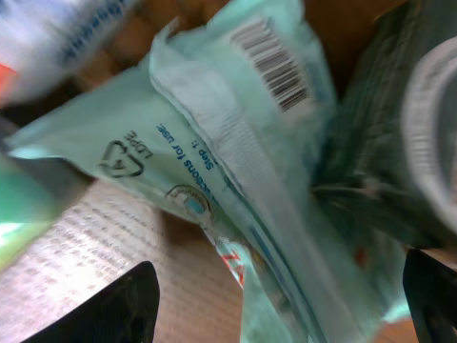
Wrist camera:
Do you know how far the fingertips are from the teal pack at column 172, row 142 (mm)? No need to be exact. Say it as you would aloud.
fifty-one millimetres
